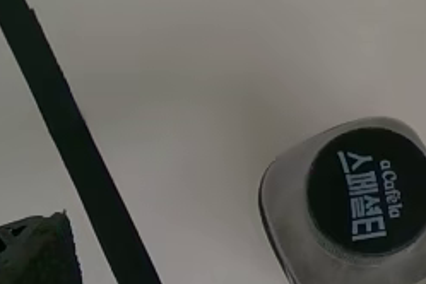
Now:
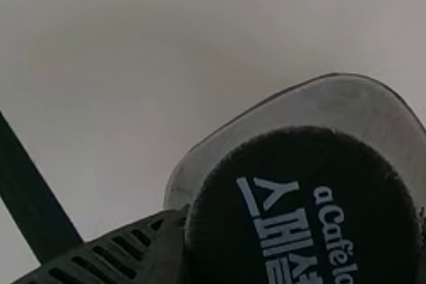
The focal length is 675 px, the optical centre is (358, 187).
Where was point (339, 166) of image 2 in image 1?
[396, 149]
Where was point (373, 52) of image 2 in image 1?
hidden
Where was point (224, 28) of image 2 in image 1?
[274, 99]
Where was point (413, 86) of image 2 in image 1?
hidden
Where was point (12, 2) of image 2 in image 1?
[115, 63]
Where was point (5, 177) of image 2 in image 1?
[90, 191]
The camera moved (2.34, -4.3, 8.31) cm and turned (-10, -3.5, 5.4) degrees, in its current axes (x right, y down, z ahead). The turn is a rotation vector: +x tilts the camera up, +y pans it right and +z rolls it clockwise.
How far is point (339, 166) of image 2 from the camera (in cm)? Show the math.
In image 1: (396, 149)
Lens distortion: small
Without the rotation = (396, 149) rotated by (10, 3.5, -5.4) degrees = (430, 22)
Parallax in y = 22 - 166 = -144 px
Pixels from centre = 22 - 187 = -165 px
Depth = (focal length × move down - pixels from centre × move ahead) / parallax = (675 × (-4.3) - (-165) × 8.31) / (-144) = (-2902.5 - (-1371.15)) / (-144) = -1531.35 / (-144) = 10.6 cm
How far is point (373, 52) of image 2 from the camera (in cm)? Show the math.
In image 1: hidden, so can't triangulate
Depth by eye ≈ 27.4 cm
